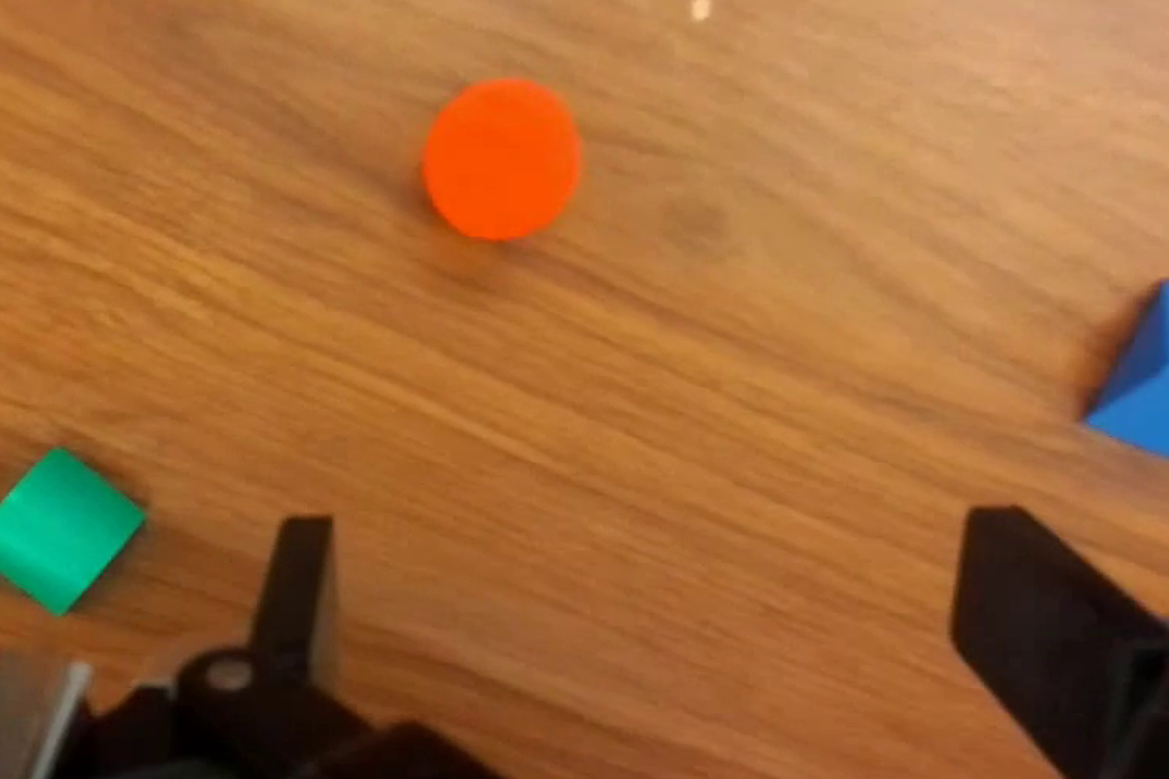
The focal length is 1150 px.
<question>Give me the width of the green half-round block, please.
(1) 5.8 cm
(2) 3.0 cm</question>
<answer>2</answer>
